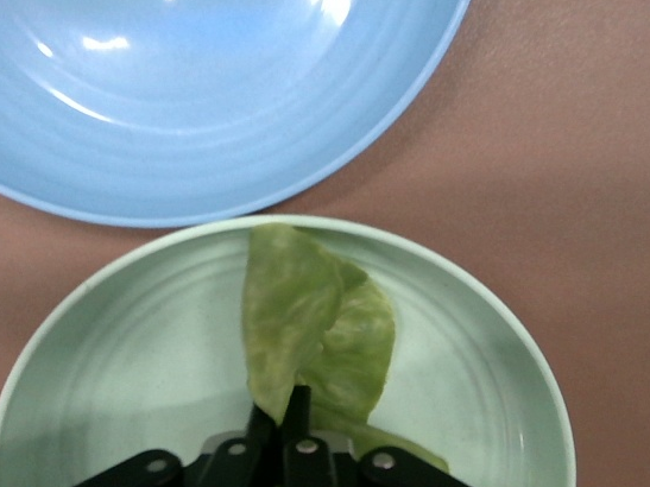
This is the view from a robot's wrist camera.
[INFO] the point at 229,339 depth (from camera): 16.2 cm
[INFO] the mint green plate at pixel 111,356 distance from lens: 15.6 cm
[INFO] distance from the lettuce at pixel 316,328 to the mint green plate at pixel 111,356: 7.2 cm
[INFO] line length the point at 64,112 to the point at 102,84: 1.5 cm
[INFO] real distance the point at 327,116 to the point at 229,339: 8.3 cm
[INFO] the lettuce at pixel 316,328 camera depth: 14.7 cm
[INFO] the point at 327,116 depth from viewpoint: 14.3 cm
